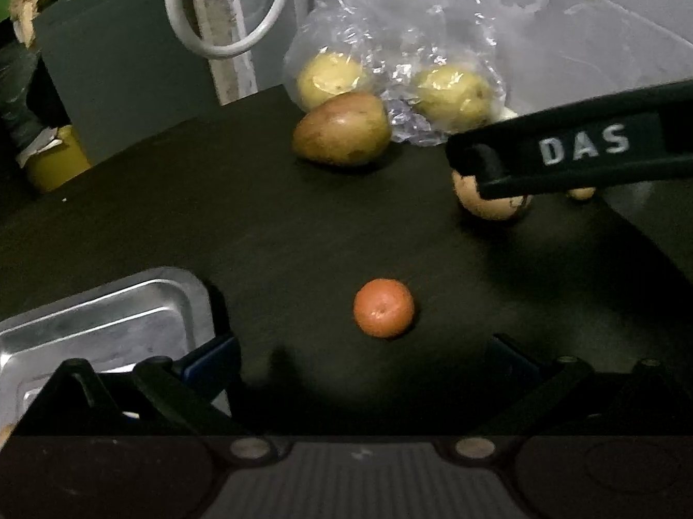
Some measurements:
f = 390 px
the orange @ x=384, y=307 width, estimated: 3.1 centimeters
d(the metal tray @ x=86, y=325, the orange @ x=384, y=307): 18.7 centimeters
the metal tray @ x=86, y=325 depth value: 19.3 centimeters
